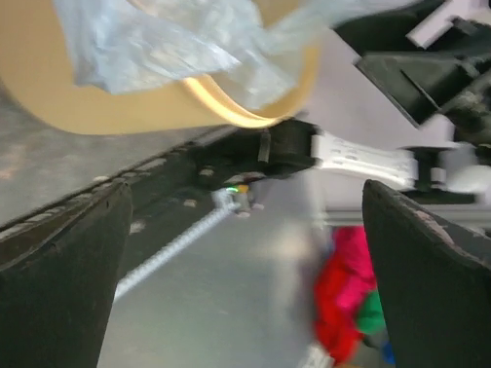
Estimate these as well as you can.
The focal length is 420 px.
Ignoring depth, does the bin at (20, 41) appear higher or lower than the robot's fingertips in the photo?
In the photo, the bin at (20, 41) appears higher than the robot's fingertips.
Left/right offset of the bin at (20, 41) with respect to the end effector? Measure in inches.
Close to 7.4in to the left.
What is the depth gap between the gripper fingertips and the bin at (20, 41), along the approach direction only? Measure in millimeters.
Still 202mm.
